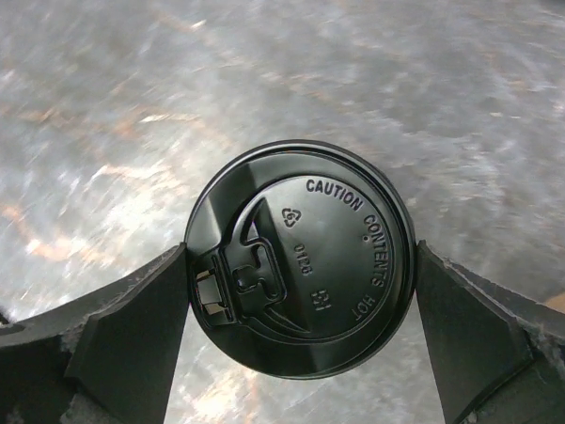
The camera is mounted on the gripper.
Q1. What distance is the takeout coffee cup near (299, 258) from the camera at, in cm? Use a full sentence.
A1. Measured from the camera, the takeout coffee cup near (299, 258) is 14.1cm away.

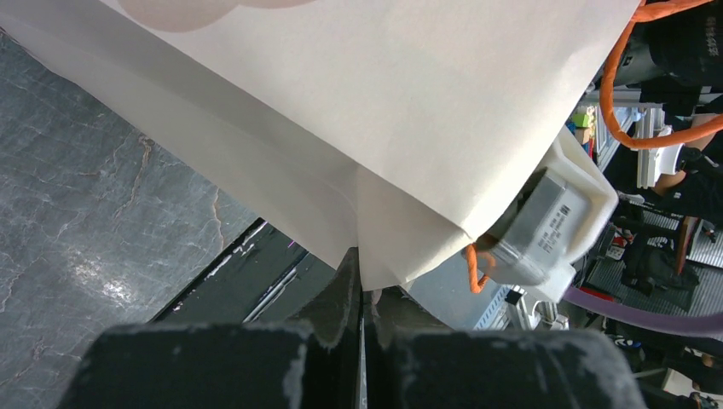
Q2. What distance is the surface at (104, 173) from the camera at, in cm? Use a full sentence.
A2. Measured from the camera, the surface at (104, 173) is 25.5cm away.

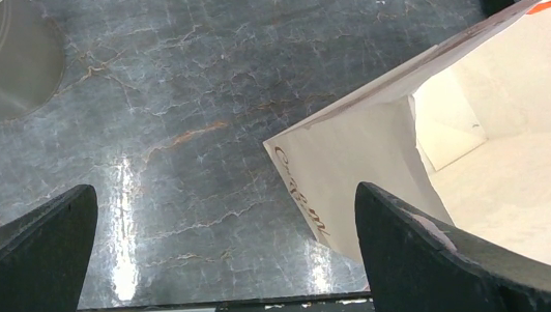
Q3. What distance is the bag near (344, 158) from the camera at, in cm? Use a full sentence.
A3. Measured from the camera, the bag near (344, 158) is 25.3cm away.

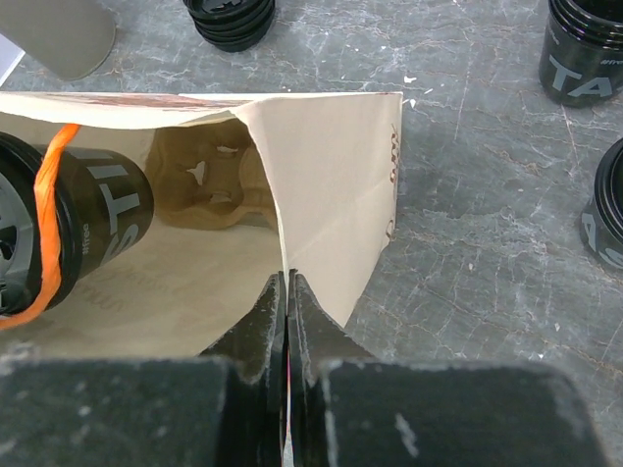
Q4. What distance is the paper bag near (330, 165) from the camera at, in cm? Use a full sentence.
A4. Measured from the camera, the paper bag near (330, 165) is 16.7cm away.

